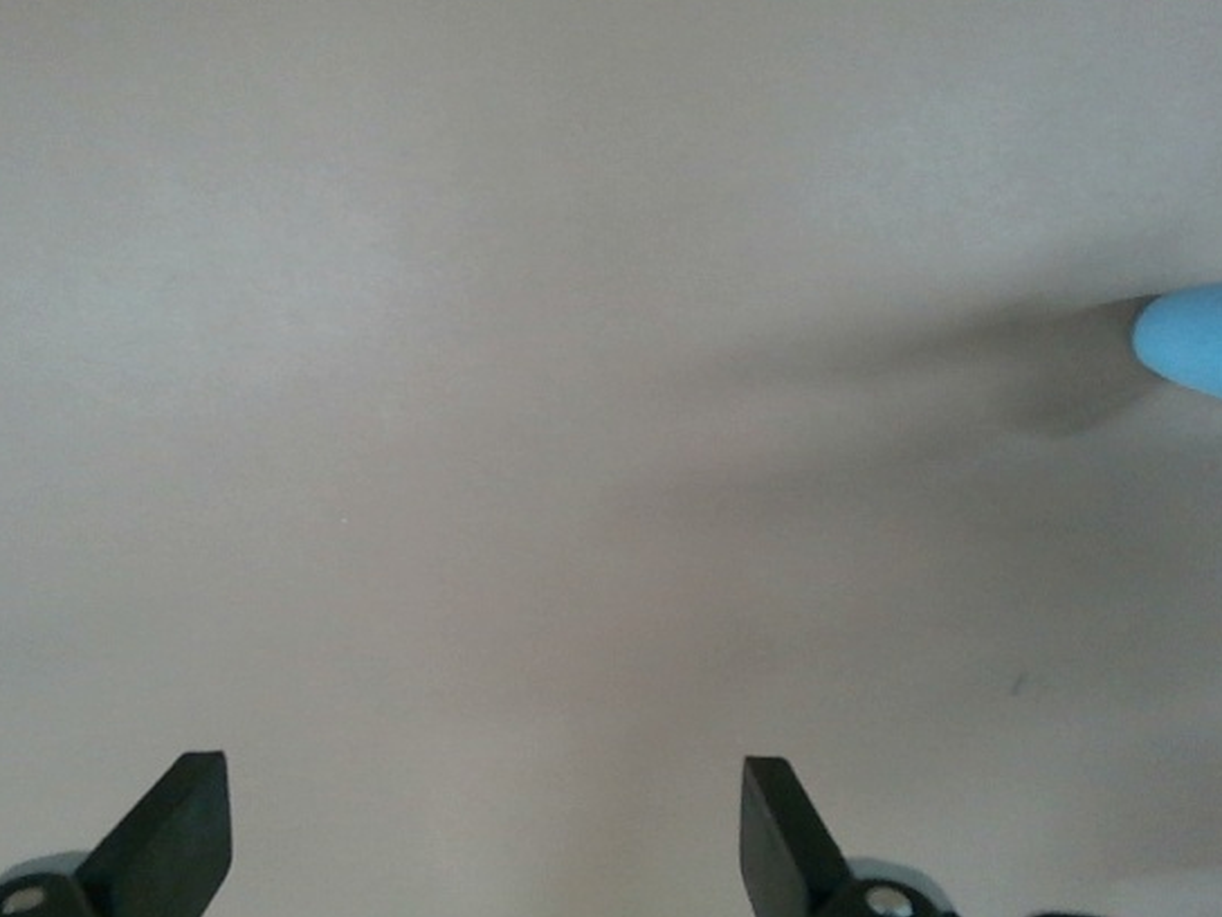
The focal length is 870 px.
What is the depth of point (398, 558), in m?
0.607
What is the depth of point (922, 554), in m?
0.608
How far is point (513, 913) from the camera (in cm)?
66.2
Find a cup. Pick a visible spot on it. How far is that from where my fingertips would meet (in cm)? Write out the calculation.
Where the fingertips would meet: at (484, 808), depth: about 16.4 cm
Cup: at (1196, 342), depth: about 51.0 cm
Ahead = object depth - fingertip depth = 51.0 - 16.4 = 34.6 cm
Right of the fingertips: about 39.9 cm
Down from the fingertips: about -14.3 cm
Distance = sqrt(ahead^2 + right^2 + down^2) = sqrt(34.6^2 + 39.9^2 + (-14.3)^2) = 54.7 cm
